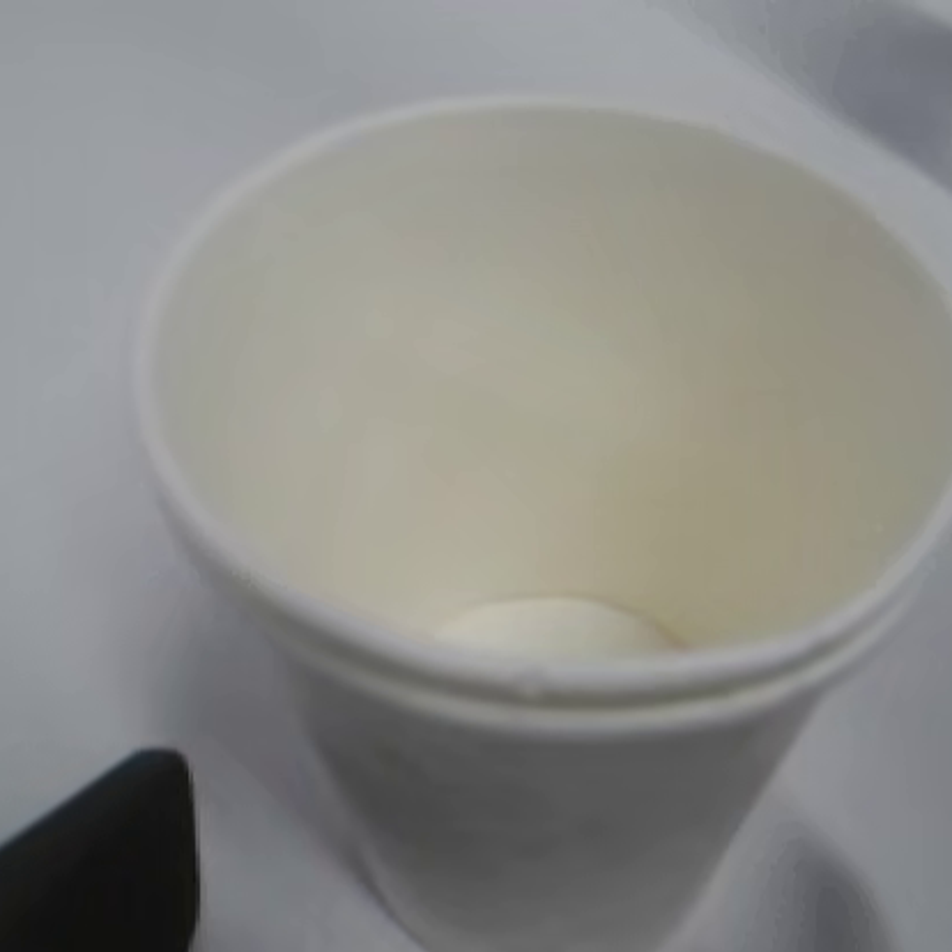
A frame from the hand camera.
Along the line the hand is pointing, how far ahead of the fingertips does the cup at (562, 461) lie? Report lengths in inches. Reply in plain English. For the fingertips to be even with the cup at (562, 461), the arm must advance 1.7 inches.
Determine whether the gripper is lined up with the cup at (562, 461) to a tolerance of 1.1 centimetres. no
